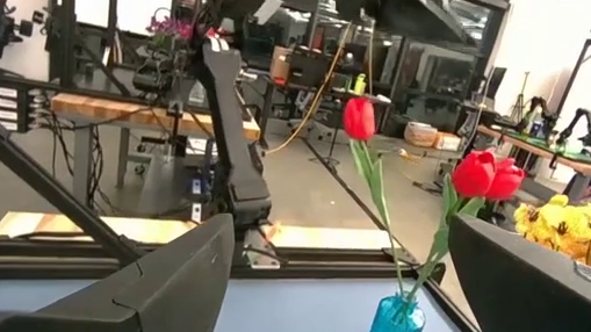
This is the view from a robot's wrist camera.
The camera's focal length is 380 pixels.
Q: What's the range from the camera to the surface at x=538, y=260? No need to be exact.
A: 0.07 metres
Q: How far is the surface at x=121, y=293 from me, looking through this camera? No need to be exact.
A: 0.06 metres
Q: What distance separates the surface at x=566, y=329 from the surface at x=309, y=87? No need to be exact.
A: 3.98 metres
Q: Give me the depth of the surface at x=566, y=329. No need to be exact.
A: 0.06 metres
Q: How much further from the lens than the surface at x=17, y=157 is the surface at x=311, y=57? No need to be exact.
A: 3.37 metres
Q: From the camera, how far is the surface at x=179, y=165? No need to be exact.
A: 2.69 metres
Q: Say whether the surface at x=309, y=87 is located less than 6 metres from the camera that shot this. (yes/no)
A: Yes
